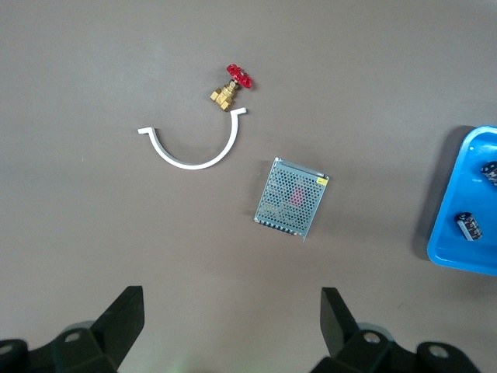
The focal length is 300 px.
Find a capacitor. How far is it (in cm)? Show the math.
Position in the image: (464, 219)
Opposite edges: (461, 213), (476, 239)
Span in pixels = sqrt((476 - 461)^2 + (239 - 213)^2) = 30 px
Physical span: about 5.5 cm
Distance = focal length * physical span / span in pixels = 300 * 5.5 / 30 = 55.0 cm
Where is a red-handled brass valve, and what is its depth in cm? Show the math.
Position in the image: (223, 96)
Opposite edges: (215, 101), (244, 72)
Span in pixels = sqrt((244 - 215)^2 + (101 - 72)^2) = 41 px
Physical span: about 7.0 cm
Distance = focal length * physical span / span in pixels = 300 * 7.0 / 41 = 51.2 cm
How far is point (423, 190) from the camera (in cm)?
56.6
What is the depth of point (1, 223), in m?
0.616
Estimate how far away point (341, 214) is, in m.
0.583
